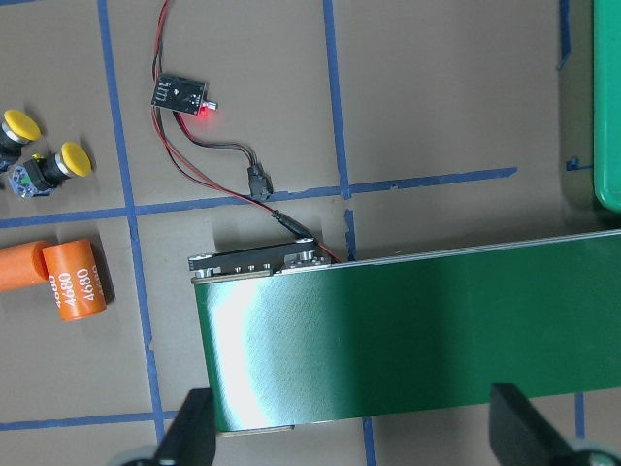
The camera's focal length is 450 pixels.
[request] how far is the orange cylinder at pixel <70, 261> off the gripper centerline, left or right, in centimetres? A rough figure will do.
[reply] left 27 centimetres
[request] Distance from the jaw tips to the orange cylinder at pixel <70, 261> along the approach axis, in centimetres? A rough figure will do.
[reply] about 31 centimetres
